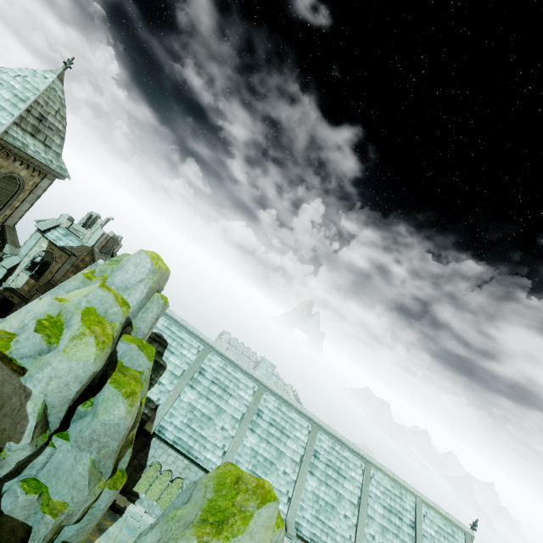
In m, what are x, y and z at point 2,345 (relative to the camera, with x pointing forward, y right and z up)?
(9.52, -9.45, -2.60)

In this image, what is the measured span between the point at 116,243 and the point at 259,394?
23.6 m

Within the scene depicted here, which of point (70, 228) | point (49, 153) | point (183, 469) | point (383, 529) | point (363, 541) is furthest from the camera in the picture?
point (70, 228)

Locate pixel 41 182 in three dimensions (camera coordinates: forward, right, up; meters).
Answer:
(18.47, -15.61, 6.03)

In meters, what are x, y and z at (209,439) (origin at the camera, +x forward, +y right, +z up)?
(20.17, -4.63, -12.45)

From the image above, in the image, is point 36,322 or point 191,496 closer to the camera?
point 36,322

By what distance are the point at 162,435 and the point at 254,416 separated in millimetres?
7281

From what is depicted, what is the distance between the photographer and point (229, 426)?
2133 centimetres

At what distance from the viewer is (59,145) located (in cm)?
1858

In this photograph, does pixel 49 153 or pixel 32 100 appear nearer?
pixel 32 100

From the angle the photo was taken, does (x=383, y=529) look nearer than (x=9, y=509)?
No

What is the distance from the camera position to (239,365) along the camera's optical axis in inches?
957

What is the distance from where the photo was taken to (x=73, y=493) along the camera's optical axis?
33.5 ft

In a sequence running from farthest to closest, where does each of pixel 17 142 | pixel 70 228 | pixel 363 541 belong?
pixel 70 228
pixel 363 541
pixel 17 142

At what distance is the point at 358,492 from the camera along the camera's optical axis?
75.2 feet

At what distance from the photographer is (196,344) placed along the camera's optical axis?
23.8 m

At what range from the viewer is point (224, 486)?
11.0 meters

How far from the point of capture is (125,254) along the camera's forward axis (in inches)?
631

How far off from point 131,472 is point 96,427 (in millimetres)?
11900

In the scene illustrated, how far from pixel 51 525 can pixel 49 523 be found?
9cm

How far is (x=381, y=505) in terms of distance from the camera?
2319 centimetres

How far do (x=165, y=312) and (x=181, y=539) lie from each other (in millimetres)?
16733

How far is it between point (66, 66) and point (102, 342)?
18613mm
